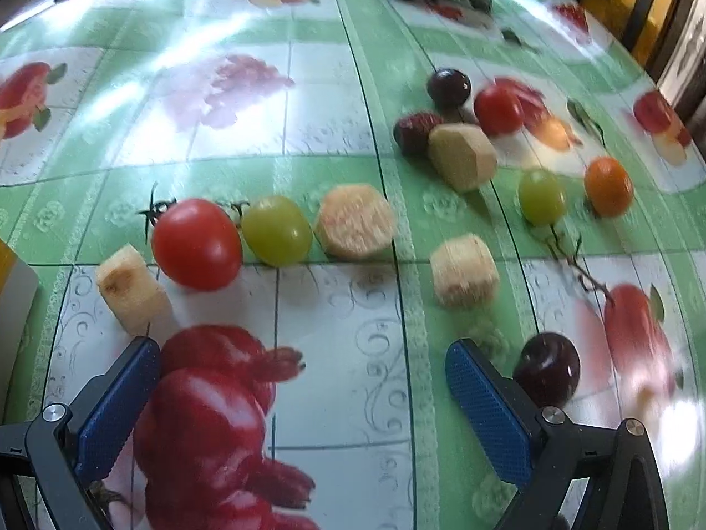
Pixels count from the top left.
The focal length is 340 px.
Which word wrongly describes where the pale chunk at (133,288) is relative to the green grape at (278,230), left or right? -> Right
Should someone behind the camera, looking the same way, grab the red tomato at (197,244) with their right or left hand if they want to reach across their body? -> Right
Suppose the dark cherry at (548,369) slid a tiny bit right within the picture. Would its on-screen distance from the green grape at (278,230) grow? -> Yes
Would a person facing the camera see the pale chunk at (133,288) to the right of the peeled chunk at (355,221)? -> Yes
If the aim is to nudge the red tomato at (197,244) so it ends up nearer the dark cherry at (548,369), should the gripper contact the red tomato at (197,244) on its right or left side from the camera's perspective? -> Left
Taking the top-left corner as the origin, which would have the minimum y pixel coordinate, the red tomato at (197,244) or the dark cherry at (548,369)? -> The red tomato
